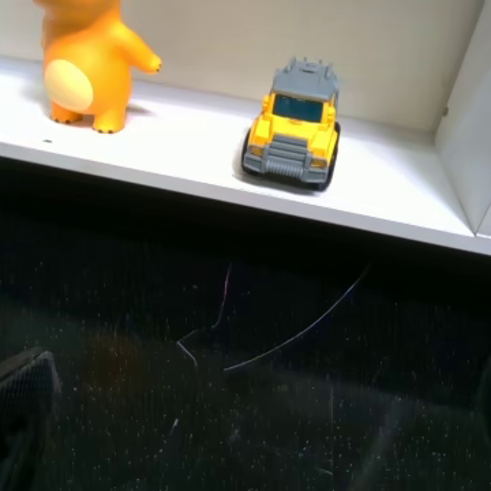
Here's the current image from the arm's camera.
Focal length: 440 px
Give three numbers, x, y, z, in cm: the position of the toy truck relative to the camera, with axes x forward, y left, z up.
(28.4, -3.5, 7.9)

In the camera's frame, with x forward, y left, z up, what is the (x, y, z) position of the orange duck in cm?
(30.9, 10.8, 12.5)

